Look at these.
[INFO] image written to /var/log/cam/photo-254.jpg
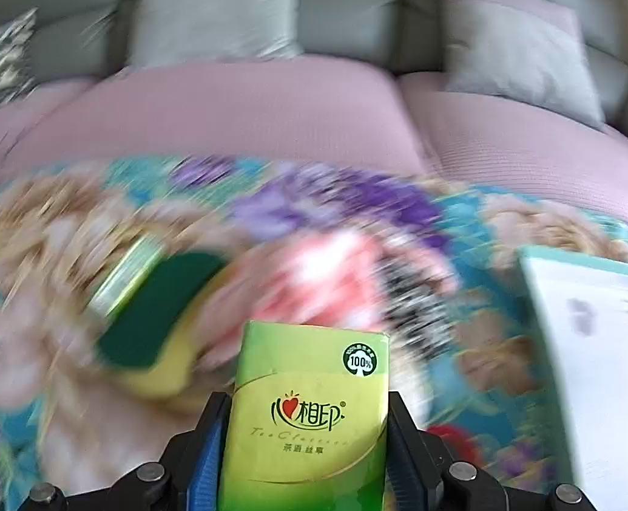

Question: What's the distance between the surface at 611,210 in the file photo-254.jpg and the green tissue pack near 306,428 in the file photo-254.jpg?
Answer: 0.592 m.

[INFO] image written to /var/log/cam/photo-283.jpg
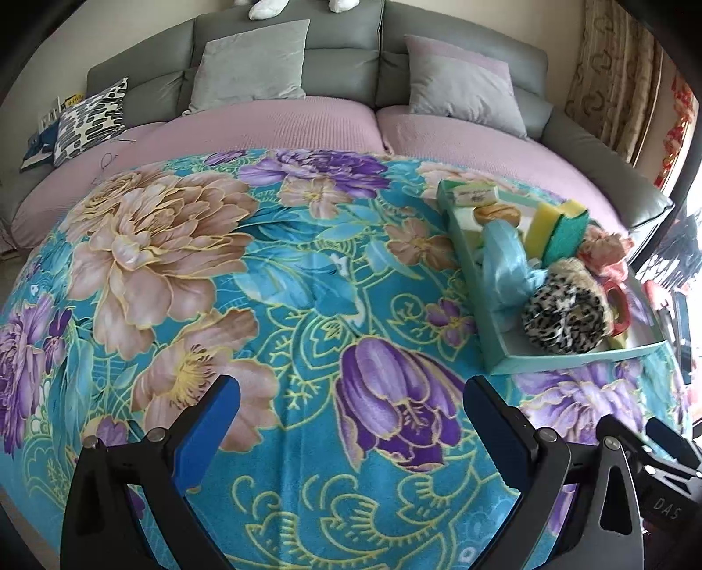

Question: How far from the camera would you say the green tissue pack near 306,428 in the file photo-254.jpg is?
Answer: 0.094 m.

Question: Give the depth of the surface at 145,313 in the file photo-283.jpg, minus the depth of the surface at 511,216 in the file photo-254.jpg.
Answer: -0.185 m.

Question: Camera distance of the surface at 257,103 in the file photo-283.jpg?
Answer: 0.579 m.

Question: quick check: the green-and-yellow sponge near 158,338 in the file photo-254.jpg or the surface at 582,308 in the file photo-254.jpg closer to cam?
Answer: The green-and-yellow sponge near 158,338 in the file photo-254.jpg.

